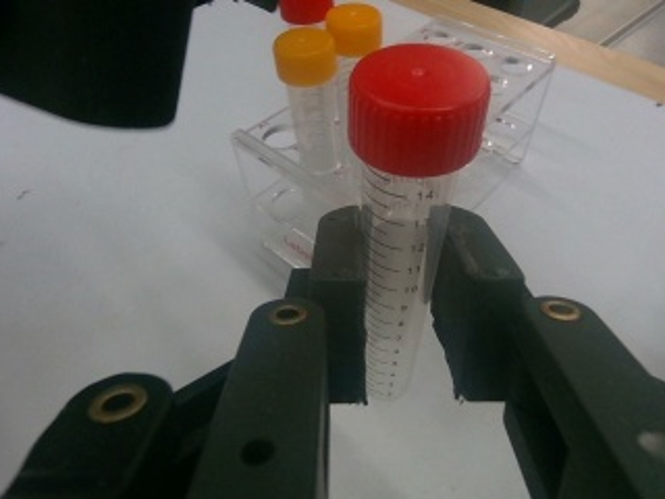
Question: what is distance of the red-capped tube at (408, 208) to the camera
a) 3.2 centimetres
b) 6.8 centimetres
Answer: b

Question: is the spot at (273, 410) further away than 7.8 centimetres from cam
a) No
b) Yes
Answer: a

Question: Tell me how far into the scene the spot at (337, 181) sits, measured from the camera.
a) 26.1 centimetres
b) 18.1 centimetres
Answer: b

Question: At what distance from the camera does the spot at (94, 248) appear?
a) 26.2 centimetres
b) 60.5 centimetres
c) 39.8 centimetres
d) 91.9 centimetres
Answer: a

